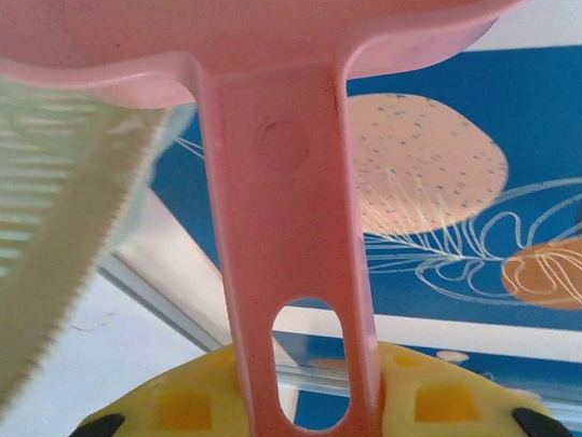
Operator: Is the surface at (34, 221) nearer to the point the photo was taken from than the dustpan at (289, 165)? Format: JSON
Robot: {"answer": false}
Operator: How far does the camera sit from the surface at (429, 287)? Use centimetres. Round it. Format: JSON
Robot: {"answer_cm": 49}
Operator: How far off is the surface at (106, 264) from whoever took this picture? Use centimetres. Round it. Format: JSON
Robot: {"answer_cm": 54}
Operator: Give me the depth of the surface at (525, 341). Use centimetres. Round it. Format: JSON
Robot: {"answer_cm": 57}
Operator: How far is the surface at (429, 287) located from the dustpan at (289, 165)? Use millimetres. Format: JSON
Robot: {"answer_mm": 450}
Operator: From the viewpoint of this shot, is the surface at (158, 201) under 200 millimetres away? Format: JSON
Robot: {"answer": false}
